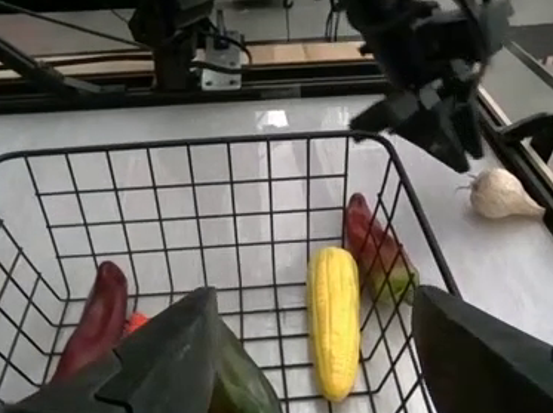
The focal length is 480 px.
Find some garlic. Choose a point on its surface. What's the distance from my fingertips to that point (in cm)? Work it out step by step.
Where the fingertips would meet: at (317, 310), depth ≈ 10.9 cm
Garlic: at (504, 193), depth ≈ 43.4 cm
Ahead = object depth − fingertip depth = 43.4 − 10.9 = 32.5 cm
Right of the fingertips ≈ 20.1 cm
Down from the fingertips ≈ -5.0 cm
Total distance = √(ahead² + right² + down²) = √(32.5² + 20.1² + (-5.0)²) = 38.5 cm
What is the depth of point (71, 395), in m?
0.061
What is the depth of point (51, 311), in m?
0.390
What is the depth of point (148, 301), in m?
0.396
